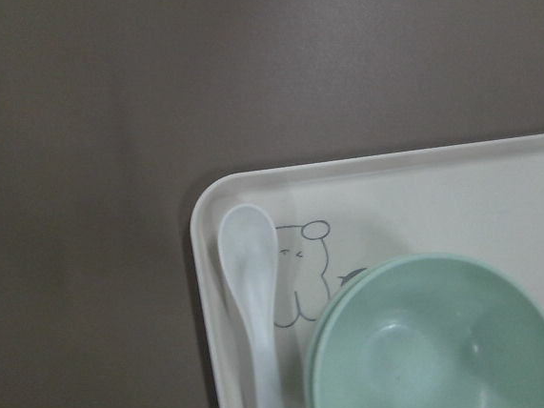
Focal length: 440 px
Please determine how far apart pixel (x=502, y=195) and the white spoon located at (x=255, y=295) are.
0.188 meters
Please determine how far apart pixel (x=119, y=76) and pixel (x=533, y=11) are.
0.307 meters
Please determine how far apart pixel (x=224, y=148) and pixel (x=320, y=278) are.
0.104 meters
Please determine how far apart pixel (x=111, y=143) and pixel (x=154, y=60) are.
0.061 meters
